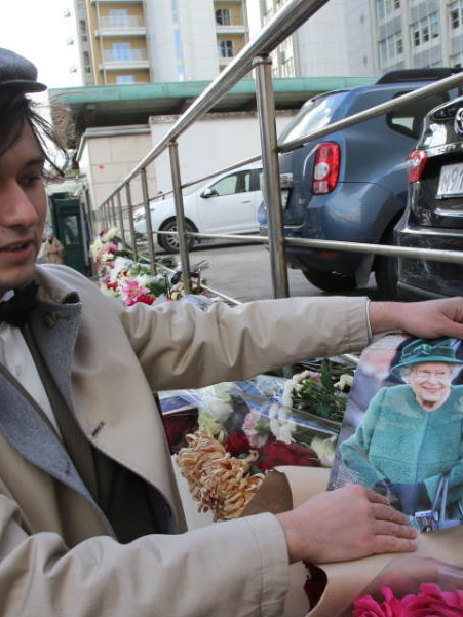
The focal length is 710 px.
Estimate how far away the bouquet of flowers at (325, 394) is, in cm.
183.7
